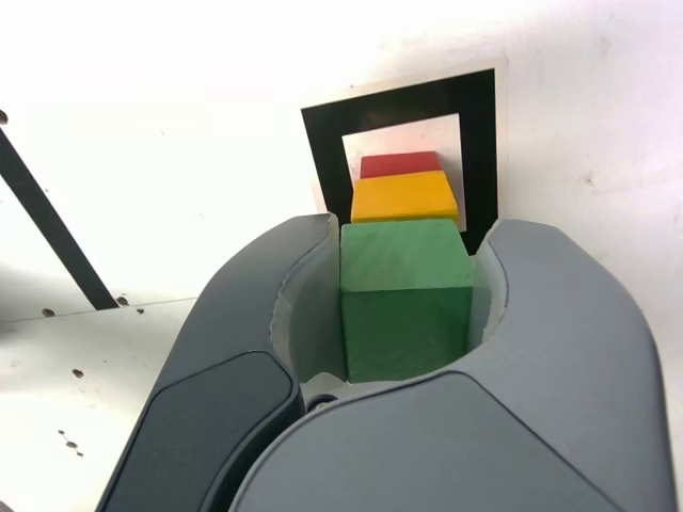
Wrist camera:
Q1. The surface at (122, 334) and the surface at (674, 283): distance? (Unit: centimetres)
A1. Approximately 38.5 centimetres.

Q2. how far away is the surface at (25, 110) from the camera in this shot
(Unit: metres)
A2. That's 0.229 metres.

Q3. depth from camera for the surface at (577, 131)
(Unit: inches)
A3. About 8.4 inches.

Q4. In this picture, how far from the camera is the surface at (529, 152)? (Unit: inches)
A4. Roughly 8.7 inches from the viewpoint.

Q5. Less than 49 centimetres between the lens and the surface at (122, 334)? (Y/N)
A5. Y

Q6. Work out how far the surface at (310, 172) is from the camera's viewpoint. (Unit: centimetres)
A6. I'd estimate 23.6 centimetres.

